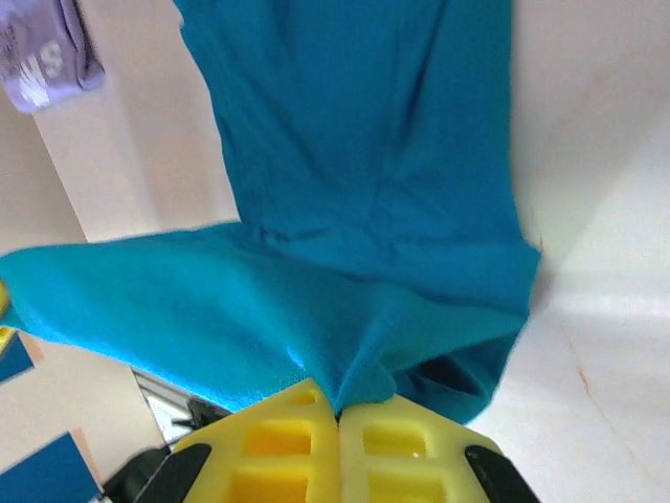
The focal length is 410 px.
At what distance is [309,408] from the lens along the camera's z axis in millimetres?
75

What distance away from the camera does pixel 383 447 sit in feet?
0.237

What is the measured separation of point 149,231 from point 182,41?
237 millimetres

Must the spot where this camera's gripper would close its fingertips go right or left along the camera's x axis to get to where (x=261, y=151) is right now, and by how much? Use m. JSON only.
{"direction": "left", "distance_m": 0.051}

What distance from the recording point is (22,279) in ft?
0.685

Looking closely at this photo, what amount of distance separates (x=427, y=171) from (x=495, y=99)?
47mm

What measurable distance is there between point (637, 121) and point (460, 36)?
7.9 cm

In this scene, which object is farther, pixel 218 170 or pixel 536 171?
pixel 218 170

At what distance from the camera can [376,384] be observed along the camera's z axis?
81 millimetres

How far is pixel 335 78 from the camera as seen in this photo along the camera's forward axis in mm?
228

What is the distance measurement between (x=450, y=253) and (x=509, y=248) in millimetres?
30

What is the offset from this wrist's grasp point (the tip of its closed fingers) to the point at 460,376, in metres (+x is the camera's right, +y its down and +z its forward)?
(0.062, 0.029, 0.111)

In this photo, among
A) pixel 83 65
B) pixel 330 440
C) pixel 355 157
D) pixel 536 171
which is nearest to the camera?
pixel 330 440

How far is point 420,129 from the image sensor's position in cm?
20.8

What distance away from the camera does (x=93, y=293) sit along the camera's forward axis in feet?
0.629

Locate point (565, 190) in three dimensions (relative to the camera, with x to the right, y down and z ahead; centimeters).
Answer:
(10.5, -2.8, 18.3)

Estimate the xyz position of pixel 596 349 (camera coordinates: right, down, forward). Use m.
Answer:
(0.130, 0.048, 0.201)

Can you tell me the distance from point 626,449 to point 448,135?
0.184 meters

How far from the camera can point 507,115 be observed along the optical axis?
18.4 cm

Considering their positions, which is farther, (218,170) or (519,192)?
(218,170)

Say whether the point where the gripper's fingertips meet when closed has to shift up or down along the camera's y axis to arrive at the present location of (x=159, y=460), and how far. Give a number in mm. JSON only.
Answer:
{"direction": "down", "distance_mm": 205}

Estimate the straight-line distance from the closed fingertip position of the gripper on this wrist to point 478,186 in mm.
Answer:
145

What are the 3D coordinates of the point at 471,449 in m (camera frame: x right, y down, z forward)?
(0.021, 0.030, 0.061)

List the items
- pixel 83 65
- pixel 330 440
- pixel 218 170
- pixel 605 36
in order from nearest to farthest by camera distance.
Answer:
pixel 330 440, pixel 605 36, pixel 218 170, pixel 83 65

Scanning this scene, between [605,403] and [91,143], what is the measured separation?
0.558m

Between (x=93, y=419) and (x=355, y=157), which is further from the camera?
(x=93, y=419)

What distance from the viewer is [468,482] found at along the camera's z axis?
0.054 m
